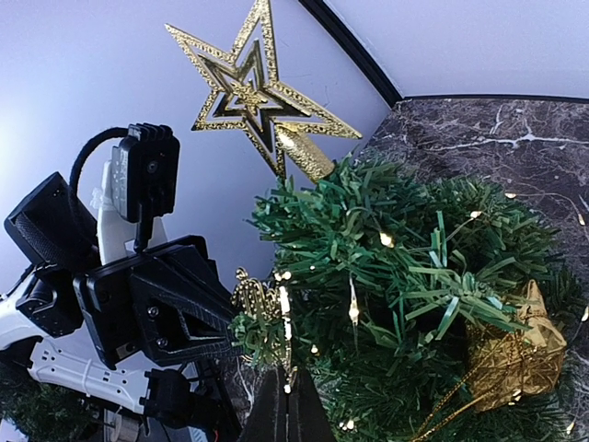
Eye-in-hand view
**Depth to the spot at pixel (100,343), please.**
around 6.2 inches

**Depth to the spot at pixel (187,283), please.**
around 6.2 inches

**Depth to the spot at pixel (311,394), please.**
around 3.0 inches

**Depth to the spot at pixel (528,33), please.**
around 12.2 inches

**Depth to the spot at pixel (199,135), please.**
around 22.3 inches

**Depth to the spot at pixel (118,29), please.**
around 17.7 inches

